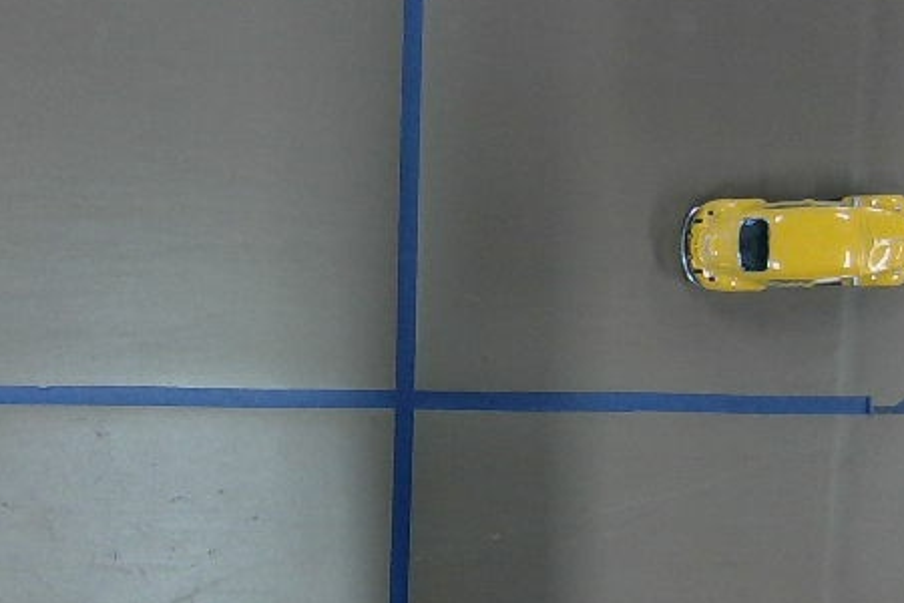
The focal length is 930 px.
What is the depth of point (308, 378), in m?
0.492
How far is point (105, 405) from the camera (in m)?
0.487
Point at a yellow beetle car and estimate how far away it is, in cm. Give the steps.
Location: (804, 244)
Opposite edges: (798, 201), (800, 287)
Apparent span = √((800 − 798)² + (287 − 201)²) = 86 px
Real span ≈ 4.3 cm
Depth = focal length × real span ÷ apparent span = 930 × 4.3 ÷ 86 = 46.5 cm
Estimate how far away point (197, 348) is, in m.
0.488
